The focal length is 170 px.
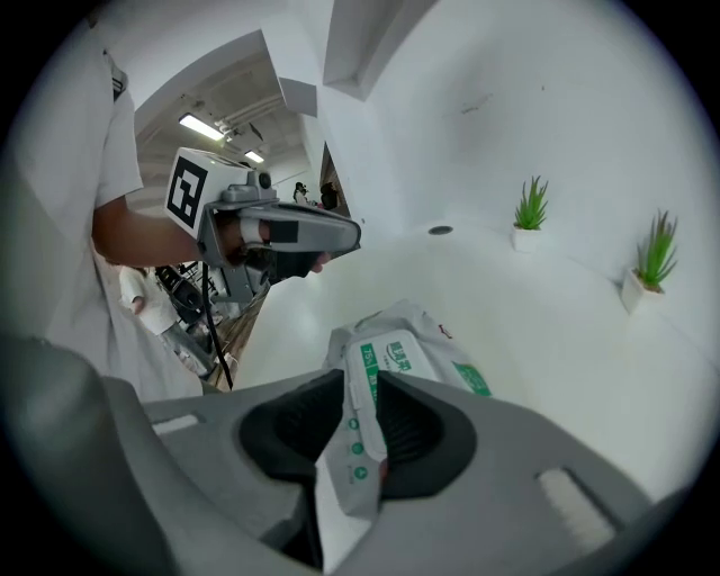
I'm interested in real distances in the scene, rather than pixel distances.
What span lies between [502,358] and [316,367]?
0.710 feet

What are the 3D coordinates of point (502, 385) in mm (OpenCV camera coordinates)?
(132, 91, 118)

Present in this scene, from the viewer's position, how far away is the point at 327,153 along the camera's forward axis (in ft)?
5.482

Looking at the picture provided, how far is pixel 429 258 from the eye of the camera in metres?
0.339

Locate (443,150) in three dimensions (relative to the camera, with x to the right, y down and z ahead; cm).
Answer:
(23.3, -38.7, 37.3)

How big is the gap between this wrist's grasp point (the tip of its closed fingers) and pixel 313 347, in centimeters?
15.0

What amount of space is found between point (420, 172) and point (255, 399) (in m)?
0.706

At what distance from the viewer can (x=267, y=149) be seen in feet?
12.584

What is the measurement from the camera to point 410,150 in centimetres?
51.0

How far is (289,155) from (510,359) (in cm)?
649.8

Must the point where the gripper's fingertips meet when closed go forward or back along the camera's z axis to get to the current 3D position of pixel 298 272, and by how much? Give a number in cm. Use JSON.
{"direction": "forward", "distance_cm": 8.8}

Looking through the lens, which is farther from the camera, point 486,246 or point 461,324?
point 486,246

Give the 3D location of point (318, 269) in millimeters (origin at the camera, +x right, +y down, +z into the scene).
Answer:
(-50, -21, 198)

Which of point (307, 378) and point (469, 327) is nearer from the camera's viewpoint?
point (307, 378)

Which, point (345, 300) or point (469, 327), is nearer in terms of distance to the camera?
point (469, 327)

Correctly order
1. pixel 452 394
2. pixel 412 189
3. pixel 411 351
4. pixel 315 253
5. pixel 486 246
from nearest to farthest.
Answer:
pixel 452 394 < pixel 411 351 < pixel 315 253 < pixel 486 246 < pixel 412 189

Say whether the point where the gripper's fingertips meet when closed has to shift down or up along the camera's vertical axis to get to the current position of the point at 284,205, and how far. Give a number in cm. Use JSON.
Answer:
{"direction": "up", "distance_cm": 13.9}

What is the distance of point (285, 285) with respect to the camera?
0.472 m

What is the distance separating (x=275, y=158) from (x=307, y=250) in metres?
6.432

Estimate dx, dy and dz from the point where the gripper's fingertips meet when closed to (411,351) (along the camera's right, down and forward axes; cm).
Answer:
(5.1, 0.3, 3.4)

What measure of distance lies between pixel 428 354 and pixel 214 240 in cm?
20.3

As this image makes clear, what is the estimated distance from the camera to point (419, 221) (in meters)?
0.686

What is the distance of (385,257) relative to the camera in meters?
0.407

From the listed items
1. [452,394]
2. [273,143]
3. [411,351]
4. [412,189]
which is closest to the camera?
[452,394]

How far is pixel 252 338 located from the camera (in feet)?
0.990

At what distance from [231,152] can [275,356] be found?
17.062ft

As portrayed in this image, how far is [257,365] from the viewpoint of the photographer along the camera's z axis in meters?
0.235
